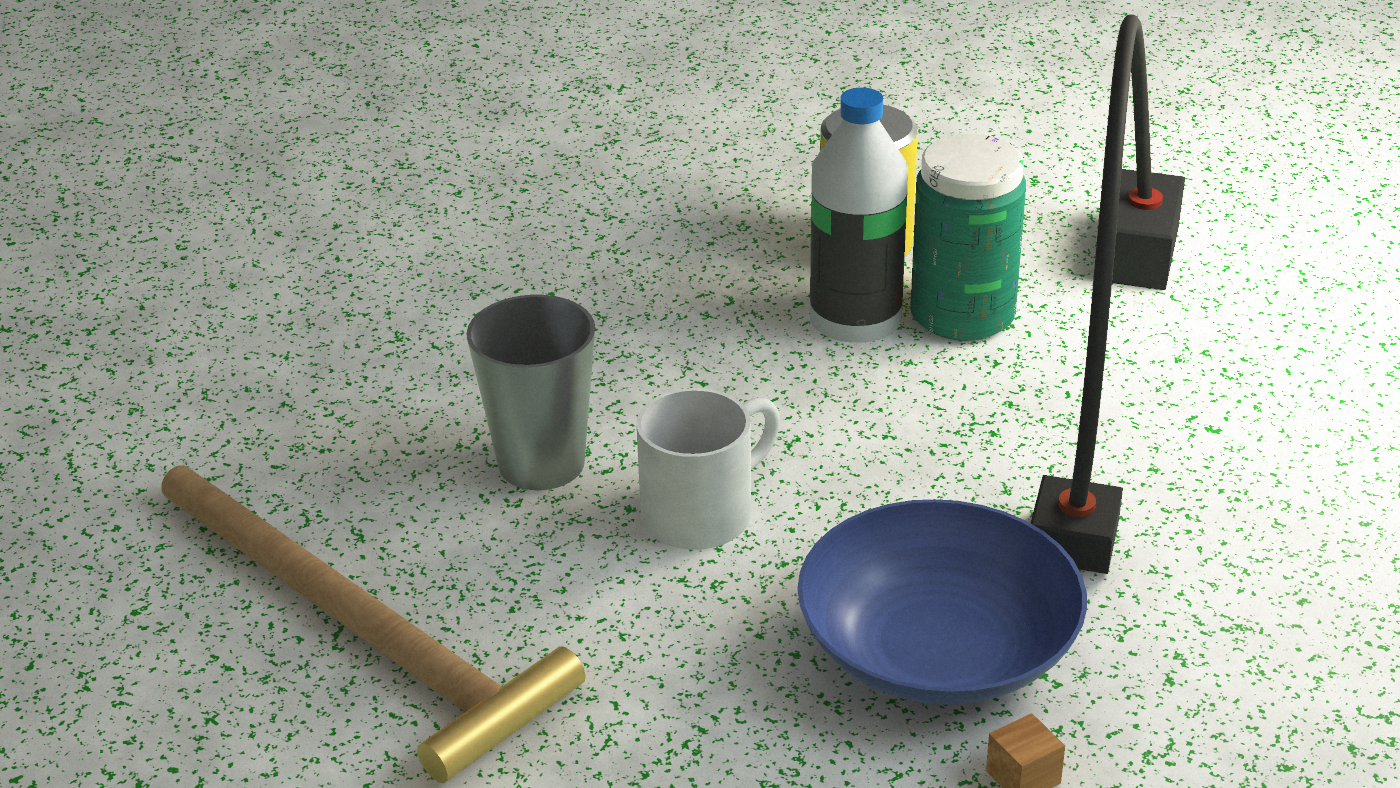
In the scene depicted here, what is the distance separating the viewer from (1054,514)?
1379mm

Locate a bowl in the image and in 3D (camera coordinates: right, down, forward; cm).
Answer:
(942,600), at (15.3, 13.0, 135.4)

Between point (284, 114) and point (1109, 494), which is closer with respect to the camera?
point (1109, 494)

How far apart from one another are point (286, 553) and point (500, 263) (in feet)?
1.288

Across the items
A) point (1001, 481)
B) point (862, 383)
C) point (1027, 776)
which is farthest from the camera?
point (862, 383)

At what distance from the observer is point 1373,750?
1.248 meters

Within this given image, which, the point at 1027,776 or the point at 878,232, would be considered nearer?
the point at 1027,776

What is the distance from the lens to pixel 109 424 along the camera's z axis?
1528mm

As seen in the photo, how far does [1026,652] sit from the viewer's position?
1.308 metres

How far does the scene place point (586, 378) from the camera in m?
1.420

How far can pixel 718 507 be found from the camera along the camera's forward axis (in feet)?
4.556

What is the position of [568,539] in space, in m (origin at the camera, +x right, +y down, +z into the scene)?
(-0.087, 0.096, 1.416)

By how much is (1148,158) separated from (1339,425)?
0.260 m

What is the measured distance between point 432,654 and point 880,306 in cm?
46.5

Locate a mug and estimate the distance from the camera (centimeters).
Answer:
(700, 482), 137.2 centimeters

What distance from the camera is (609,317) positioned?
1.625 meters

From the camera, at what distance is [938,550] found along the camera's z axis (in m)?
1.371

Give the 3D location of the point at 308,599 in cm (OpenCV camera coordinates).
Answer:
(-24.8, 13.0, 136.1)

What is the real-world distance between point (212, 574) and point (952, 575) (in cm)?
47.8
